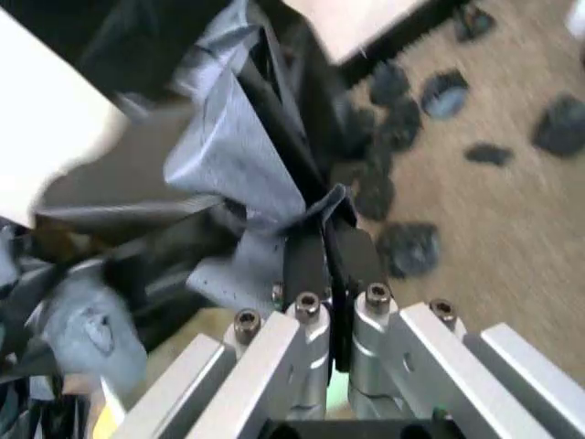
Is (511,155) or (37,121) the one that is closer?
(511,155)

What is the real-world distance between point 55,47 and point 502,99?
596 millimetres

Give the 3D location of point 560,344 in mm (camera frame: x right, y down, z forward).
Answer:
(292, 99, 317)

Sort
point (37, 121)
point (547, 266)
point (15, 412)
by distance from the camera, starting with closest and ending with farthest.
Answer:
point (547, 266) < point (37, 121) < point (15, 412)

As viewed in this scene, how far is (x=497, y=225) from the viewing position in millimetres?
382

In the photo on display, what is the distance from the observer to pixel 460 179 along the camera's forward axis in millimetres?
423

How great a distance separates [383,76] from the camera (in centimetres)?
53.1

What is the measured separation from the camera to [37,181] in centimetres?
59.3

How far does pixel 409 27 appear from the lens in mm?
508

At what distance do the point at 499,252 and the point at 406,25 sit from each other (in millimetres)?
318

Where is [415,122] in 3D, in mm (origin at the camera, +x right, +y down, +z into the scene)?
(204, -122, 480)

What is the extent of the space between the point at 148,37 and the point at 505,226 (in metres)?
0.50

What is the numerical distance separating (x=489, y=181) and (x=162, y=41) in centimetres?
46.5

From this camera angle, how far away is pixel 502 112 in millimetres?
420

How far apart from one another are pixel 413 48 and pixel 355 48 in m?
0.10

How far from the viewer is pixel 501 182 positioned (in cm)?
39.5

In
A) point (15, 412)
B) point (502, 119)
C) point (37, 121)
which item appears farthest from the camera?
point (15, 412)

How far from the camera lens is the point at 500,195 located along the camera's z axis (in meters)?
0.39

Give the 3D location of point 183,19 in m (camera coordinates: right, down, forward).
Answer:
(-0.139, -0.199, 0.386)

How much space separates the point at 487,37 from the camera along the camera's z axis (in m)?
0.46

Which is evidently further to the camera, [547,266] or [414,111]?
[414,111]

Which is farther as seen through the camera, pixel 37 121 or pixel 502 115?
pixel 37 121

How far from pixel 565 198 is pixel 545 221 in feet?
0.10
